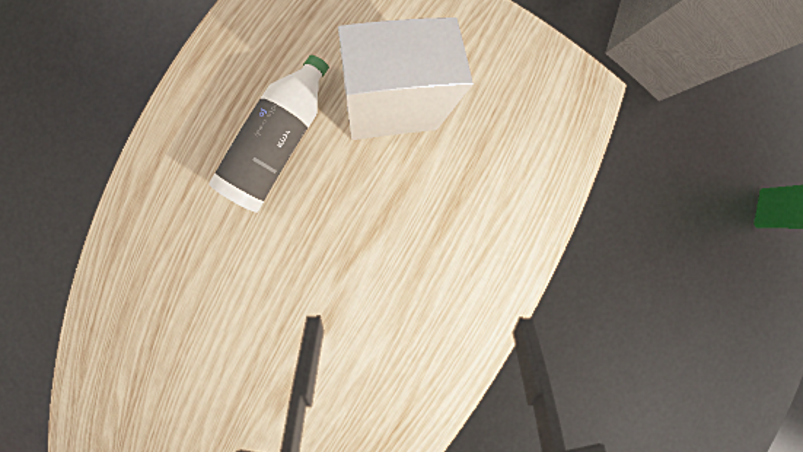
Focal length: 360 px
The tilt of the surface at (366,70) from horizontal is 0°.
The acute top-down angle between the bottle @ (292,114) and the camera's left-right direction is 60°.
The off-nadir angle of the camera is 6°.
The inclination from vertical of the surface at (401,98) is 0°.
